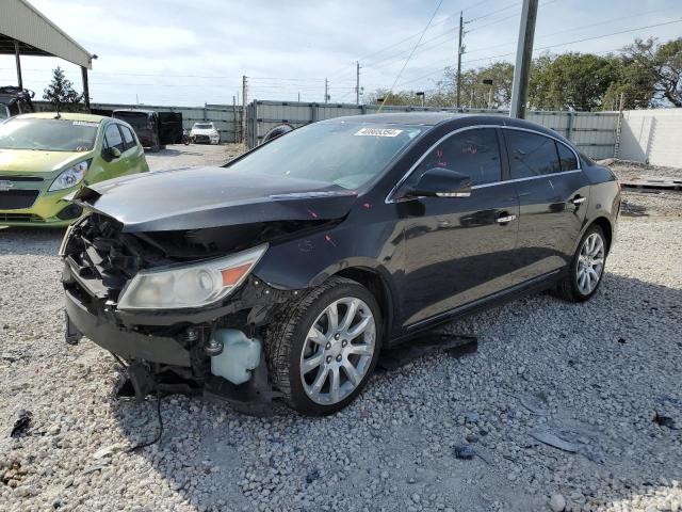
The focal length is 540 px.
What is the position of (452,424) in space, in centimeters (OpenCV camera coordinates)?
(61, 92, 298)

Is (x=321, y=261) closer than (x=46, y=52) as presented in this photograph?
Yes

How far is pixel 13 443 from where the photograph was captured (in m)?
2.64

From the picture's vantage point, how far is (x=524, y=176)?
13.7ft

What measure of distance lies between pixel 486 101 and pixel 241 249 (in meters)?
53.3

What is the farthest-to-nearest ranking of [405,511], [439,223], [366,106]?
[366,106] → [439,223] → [405,511]

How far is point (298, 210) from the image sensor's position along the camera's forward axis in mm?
2770

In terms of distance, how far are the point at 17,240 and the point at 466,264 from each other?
5.79 meters

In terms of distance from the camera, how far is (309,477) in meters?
2.49

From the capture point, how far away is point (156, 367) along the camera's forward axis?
2.77m

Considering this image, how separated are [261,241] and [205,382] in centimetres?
76

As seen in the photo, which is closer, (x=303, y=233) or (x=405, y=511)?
(x=405, y=511)

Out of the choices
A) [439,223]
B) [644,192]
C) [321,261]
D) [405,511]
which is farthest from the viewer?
[644,192]

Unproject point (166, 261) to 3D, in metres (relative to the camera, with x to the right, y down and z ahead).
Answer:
(-0.84, 0.03, 2.62)

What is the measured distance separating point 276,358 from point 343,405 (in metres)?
0.55

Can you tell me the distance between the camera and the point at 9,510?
2.22 metres

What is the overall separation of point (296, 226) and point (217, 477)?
125 cm

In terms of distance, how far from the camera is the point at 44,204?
659 centimetres

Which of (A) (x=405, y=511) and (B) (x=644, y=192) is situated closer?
(A) (x=405, y=511)

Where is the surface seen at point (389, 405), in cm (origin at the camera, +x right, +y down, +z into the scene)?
(28, 86, 311)

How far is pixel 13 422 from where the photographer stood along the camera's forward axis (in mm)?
2797

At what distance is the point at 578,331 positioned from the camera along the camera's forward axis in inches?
173

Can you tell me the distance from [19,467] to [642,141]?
2841 centimetres
